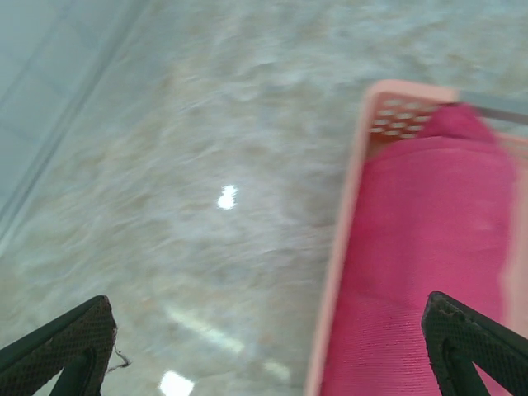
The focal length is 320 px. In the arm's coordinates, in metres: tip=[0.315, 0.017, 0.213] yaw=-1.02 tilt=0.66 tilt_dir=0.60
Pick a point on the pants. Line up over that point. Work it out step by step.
Pants: at (429, 223)
Going straight down, the gripper lands at: (277, 279)
Gap right in the picture ≈ 0.098 m
Gap up in the picture ≈ 0.039 m
Picture right, in the arm's axes = (cos(yaw), sin(yaw)) = (cos(-1.02), sin(-1.02)) = (0.523, -0.852)
Picture up, in the arm's axes = (-sin(yaw), cos(yaw)) = (0.852, 0.523)
Move = gap right × picture right + gap up × picture up = 0.098 × (0.523, -0.852) + 0.039 × (0.852, 0.523) = (0.084, -0.063) m
Target = tip + move = (0.315, 0.017) + (0.084, -0.063) = (0.399, -0.046) m
Length of the move = √(0.084² + (-0.063)²) = 0.105 m
Already lined up (within 0.02 m)? 0.105 ≥ 0.02, so no
